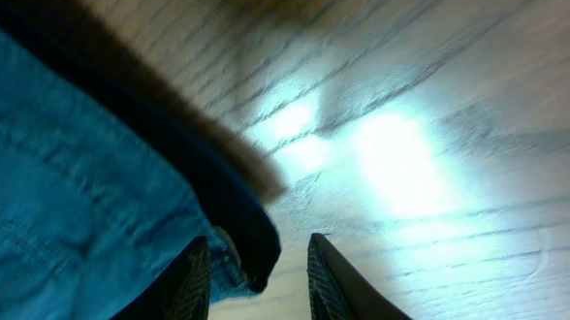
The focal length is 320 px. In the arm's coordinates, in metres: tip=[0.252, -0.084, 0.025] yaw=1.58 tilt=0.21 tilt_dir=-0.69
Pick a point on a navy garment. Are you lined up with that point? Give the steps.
Navy garment: pixel (78, 212)
Where the gripper would land: (270, 175)
Offset right in the image: about -0.093 m
Offset up in the image: about -0.032 m
Image right, in the arm's axes = (cos(yaw), sin(yaw)) = (cos(1.58), sin(1.58)) = (-0.009, 1.000)
Image up, in the arm's axes = (-sin(yaw), cos(yaw)) = (-1.000, -0.009)
Move = offset right * image right + offset up * image up = -0.093 * (-0.009, 1.000) + (-0.032) * (-1.000, -0.009) = (0.033, -0.093) m
Goal = tip + move = (0.252, -0.084) + (0.033, -0.093) = (0.285, -0.177) m
Length of the move = sqrt(0.033^2 + (-0.093)^2) = 0.099 m
Lined up (within 0.02 m)? 0.099 >= 0.02, so no
